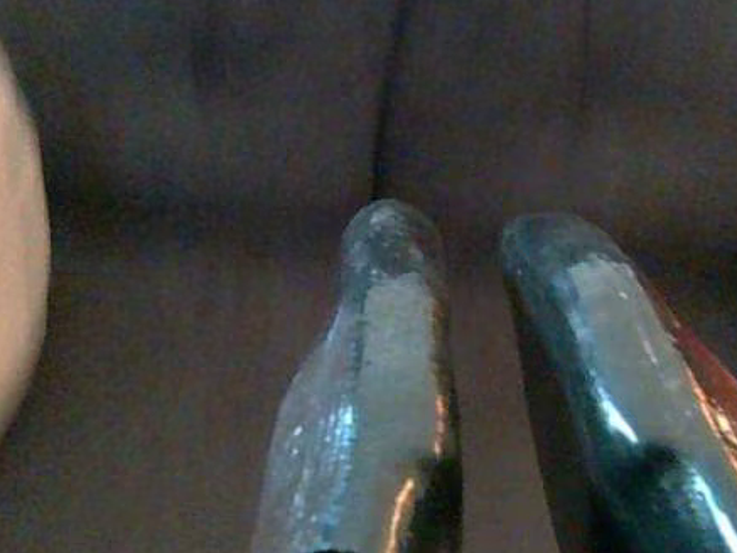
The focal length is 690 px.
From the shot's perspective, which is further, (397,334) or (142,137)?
(142,137)

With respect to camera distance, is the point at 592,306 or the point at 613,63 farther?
the point at 613,63

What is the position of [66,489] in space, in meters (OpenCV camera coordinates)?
(-0.159, 0.112, 0.373)

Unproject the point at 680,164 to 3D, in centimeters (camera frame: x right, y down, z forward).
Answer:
(22.5, -8.1, 46.9)

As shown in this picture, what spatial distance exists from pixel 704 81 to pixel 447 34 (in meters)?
0.180

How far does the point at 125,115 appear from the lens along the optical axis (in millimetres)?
483

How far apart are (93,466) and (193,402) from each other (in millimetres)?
63

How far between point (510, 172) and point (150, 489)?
313 millimetres

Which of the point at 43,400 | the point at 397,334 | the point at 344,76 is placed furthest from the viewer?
the point at 344,76

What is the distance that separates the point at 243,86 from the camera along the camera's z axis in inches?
18.75

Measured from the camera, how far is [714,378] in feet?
0.199

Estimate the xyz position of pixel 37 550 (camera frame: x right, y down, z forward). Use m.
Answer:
(-0.163, 0.135, 0.352)

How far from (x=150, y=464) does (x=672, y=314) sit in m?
0.366

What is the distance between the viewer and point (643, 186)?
0.478 metres

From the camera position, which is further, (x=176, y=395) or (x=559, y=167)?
(x=559, y=167)

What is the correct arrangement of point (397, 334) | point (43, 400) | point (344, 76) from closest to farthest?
point (397, 334) → point (43, 400) → point (344, 76)

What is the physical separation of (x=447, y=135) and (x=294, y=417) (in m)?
0.447

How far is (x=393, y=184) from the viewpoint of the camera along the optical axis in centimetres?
51.6

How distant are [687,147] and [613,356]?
46.3 centimetres

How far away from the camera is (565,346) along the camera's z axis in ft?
0.213

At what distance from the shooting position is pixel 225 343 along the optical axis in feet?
1.472

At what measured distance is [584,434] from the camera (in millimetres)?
61

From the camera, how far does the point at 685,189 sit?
1.560 feet
